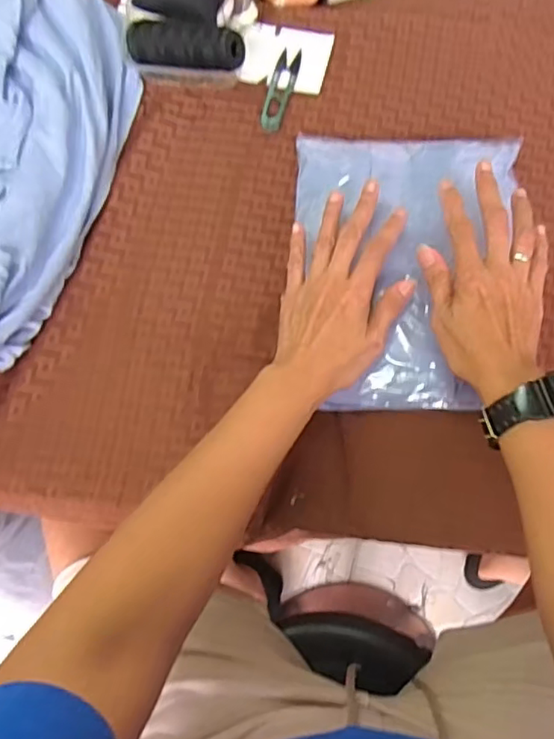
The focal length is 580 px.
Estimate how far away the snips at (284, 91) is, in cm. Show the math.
Opposite edges: (286, 49), (265, 131)
Physical size ≈ 8.6 cm
Size in pixels = √((286 - 265)² + (131 - 49)²) = 85 px
Depth = focal length · physical size / size in pixels = 580 · 8.6 / 85 = 58.7 cm
